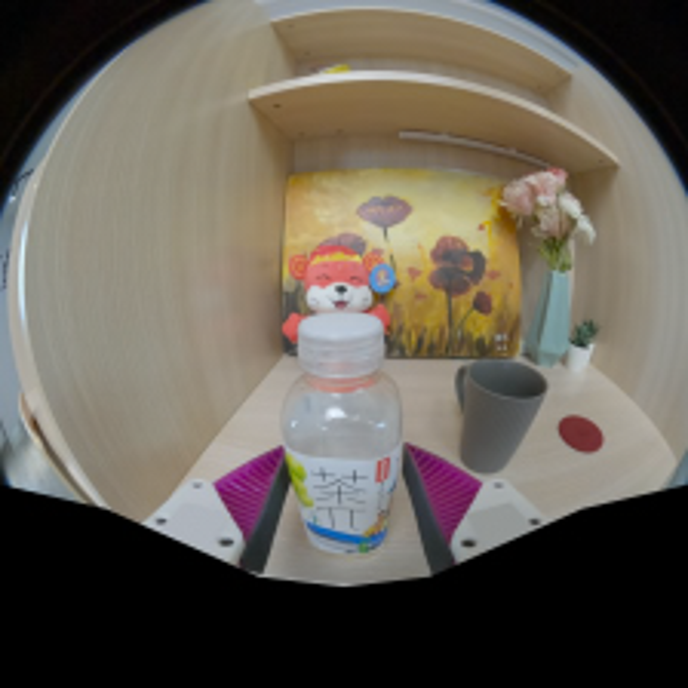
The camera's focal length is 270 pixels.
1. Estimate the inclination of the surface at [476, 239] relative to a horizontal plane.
77°.
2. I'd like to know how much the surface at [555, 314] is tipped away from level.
86°.
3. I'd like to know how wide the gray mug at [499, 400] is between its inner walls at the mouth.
0.083 meters.
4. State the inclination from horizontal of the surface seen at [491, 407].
83°.
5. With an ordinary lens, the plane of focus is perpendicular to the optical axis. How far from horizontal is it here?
70°.
